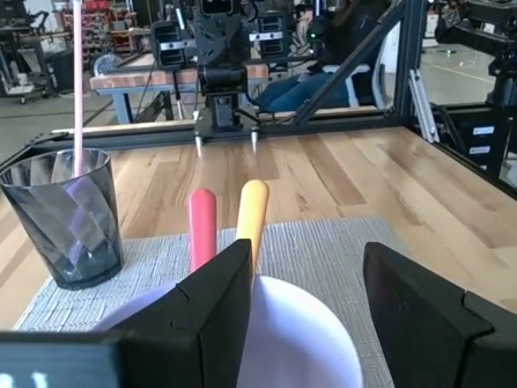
Is the bowl seen at 290,330 less than 30 centimetres away from the gripper tips or not? (Y/N)
Y
